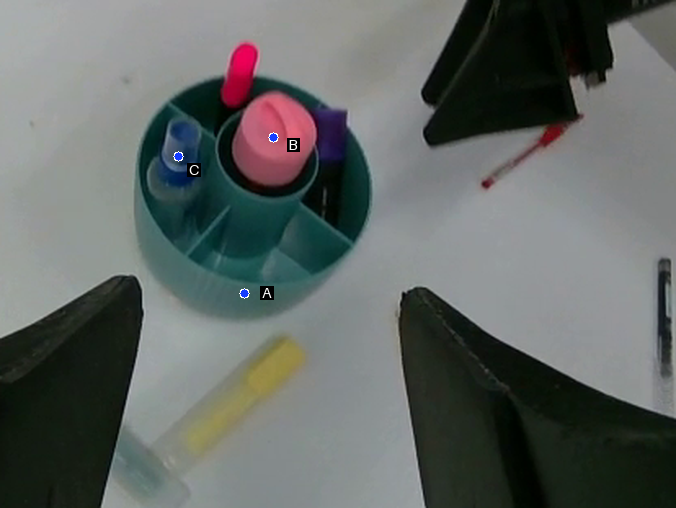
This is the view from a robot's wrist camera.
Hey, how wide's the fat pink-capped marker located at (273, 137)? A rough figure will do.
roughly 4 cm
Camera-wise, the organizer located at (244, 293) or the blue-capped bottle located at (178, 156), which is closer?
the blue-capped bottle
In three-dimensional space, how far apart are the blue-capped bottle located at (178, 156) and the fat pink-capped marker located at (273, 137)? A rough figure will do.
roughly 5 cm
